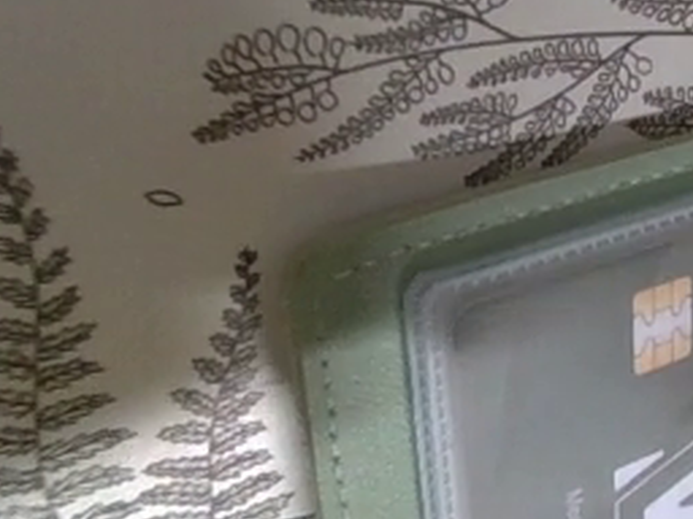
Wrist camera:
How far apart are the card holder near (366, 366) and the surface at (353, 263) in real space, point to point?
Answer: approximately 0.4 inches
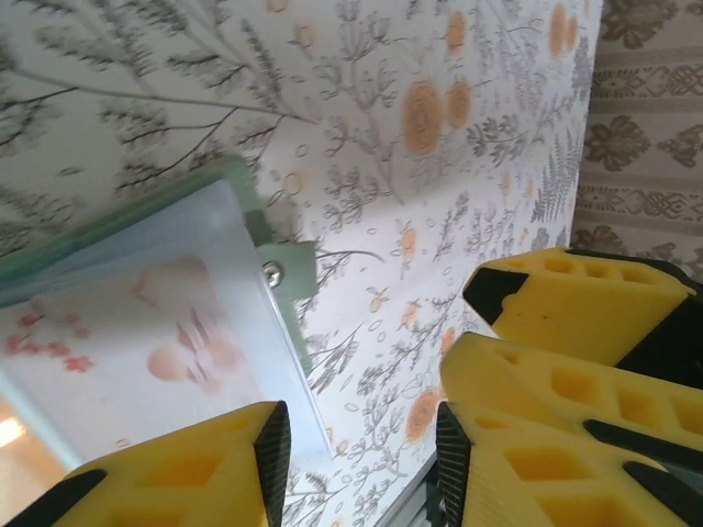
How far apart are the card holder near (165, 309) and the surface at (647, 141) in real space, point to point?
Answer: approximately 22.4 inches
